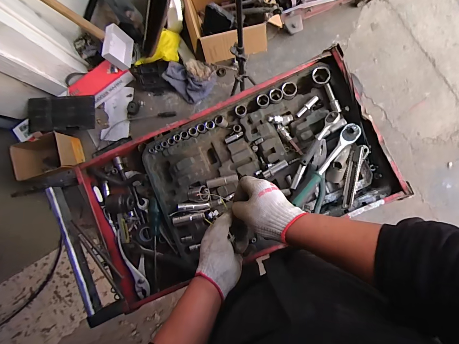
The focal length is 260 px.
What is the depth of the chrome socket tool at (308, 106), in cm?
63.4
